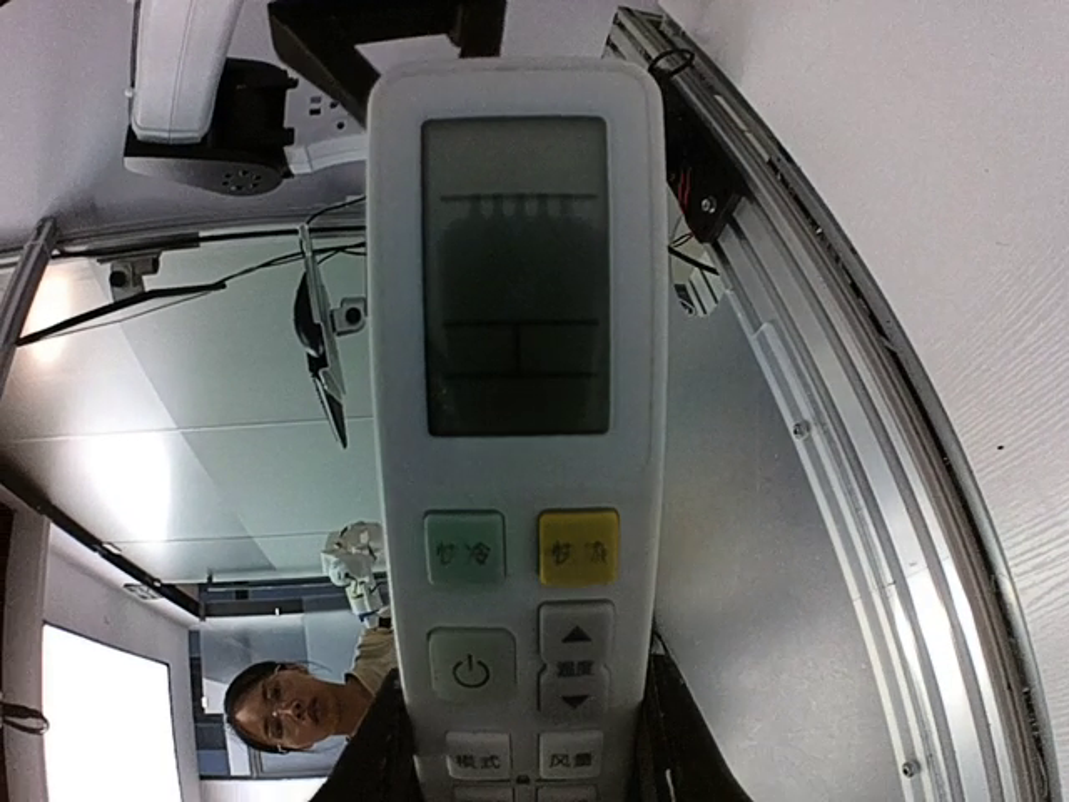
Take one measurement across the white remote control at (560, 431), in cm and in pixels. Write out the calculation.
True span ≈ 3.3 cm
Edge pixels: (378, 431), (662, 431)
Span in pixels = 662 - 378 = 284 px
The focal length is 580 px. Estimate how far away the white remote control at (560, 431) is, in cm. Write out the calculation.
Depth = focal length * true span / span in pixels = 580 * 3.3 / 284 = 6.7 cm
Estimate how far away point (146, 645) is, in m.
2.670
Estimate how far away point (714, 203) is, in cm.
42.9
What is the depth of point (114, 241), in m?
0.604
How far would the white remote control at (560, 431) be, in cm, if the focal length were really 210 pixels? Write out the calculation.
Depth = focal length * true span / span in pixels = 210 * 3.3 / 284 = 2.4 cm
